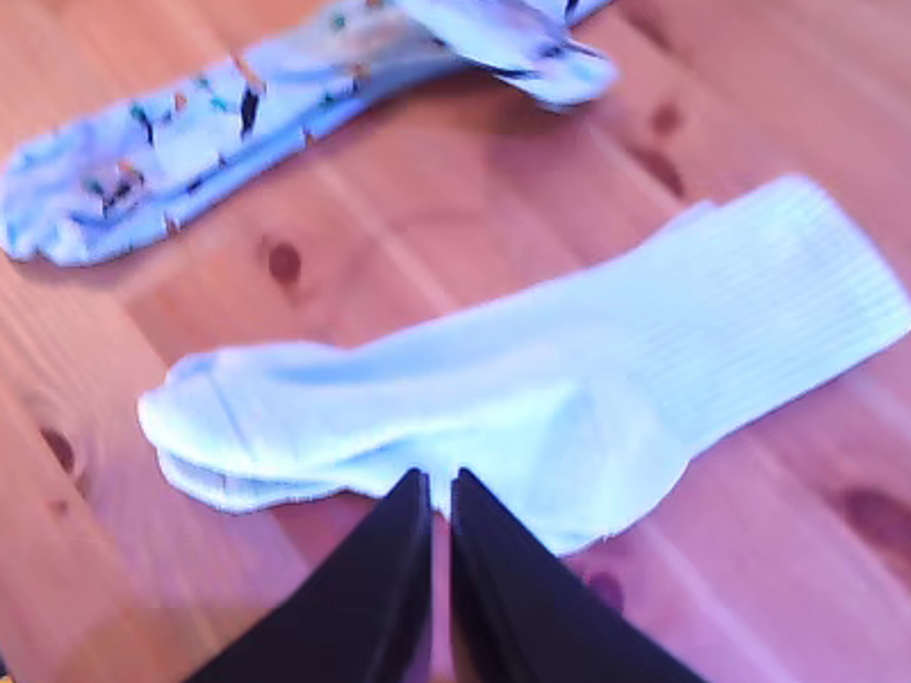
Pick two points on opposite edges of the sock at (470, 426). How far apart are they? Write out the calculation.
Physical span: about 22.9 cm
Endpoints: (214, 504), (905, 295)
Apparent span = sqrt((905 - 214)^2 + (504 - 295)^2) = 722 px
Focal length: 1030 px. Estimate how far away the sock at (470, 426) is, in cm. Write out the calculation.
Depth = focal length * physical span / apparent span = 1030 * 22.9 / 722 = 32.7 cm
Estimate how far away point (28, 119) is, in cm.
39.9
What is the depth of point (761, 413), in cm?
32.5
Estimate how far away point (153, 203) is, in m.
0.37
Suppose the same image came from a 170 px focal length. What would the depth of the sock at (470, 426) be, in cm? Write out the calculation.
Depth = focal length * physical span / apparent span = 170 * 22.9 / 722 = 5.4 cm
